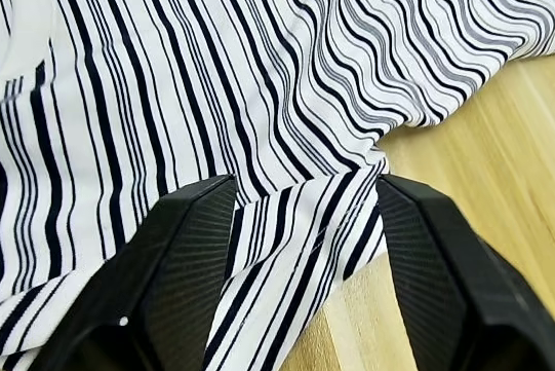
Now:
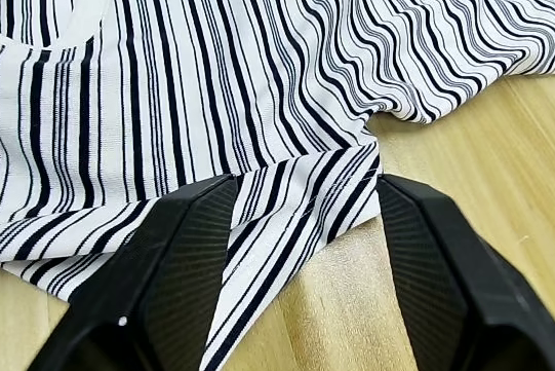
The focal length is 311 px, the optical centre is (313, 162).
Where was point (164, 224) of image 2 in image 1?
on the gripper
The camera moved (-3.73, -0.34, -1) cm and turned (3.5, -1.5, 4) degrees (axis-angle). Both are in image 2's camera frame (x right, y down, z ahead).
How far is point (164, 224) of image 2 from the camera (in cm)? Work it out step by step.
Match in image 1: it moves with the camera, so can't triangulate
Depth by eye ≈ 6.6 cm
